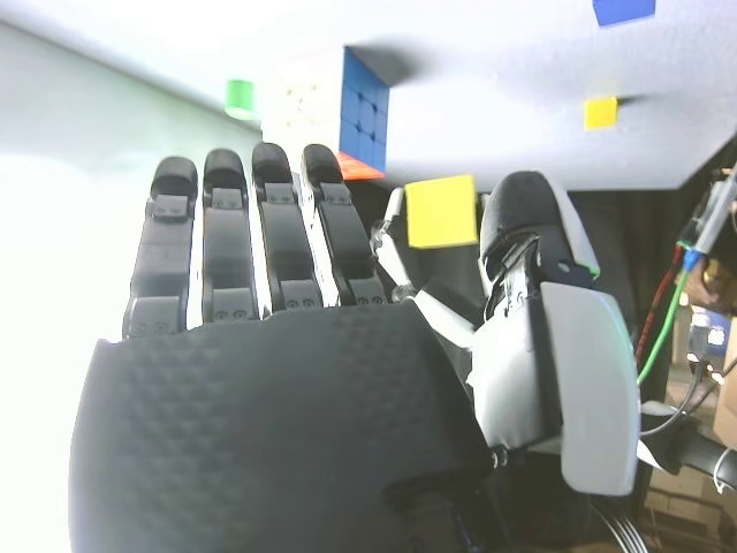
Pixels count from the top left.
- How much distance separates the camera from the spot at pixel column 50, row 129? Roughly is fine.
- approx. 14in
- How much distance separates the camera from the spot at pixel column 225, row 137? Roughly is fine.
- approx. 21in
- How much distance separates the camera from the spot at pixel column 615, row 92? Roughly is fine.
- approx. 16in
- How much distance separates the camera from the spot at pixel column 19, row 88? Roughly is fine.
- approx. 13in
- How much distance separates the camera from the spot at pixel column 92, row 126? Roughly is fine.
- approx. 15in
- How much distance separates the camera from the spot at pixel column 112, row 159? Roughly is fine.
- approx. 16in
